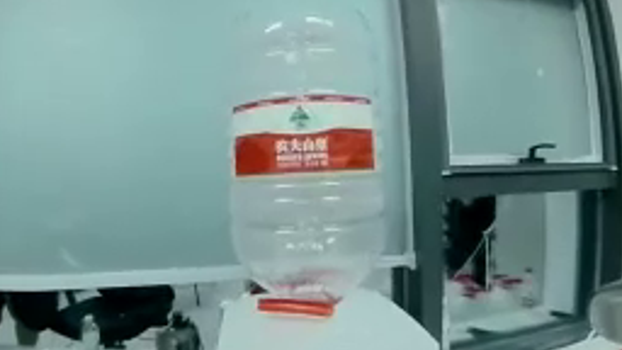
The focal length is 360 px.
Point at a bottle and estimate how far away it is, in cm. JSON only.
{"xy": [307, 193], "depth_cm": 46.2}
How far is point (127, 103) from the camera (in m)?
1.033
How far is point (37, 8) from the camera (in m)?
0.985
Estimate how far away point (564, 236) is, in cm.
145.1
